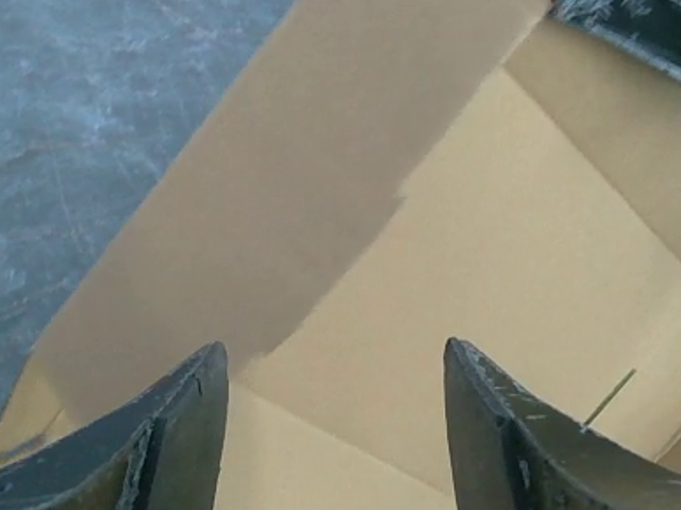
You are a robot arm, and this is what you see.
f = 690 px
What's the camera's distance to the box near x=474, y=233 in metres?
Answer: Roughly 0.306 meters.
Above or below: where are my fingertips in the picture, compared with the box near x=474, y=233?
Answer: The fingertips appear below the box near x=474, y=233 in the picture.
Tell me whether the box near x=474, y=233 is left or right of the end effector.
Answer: That's right.
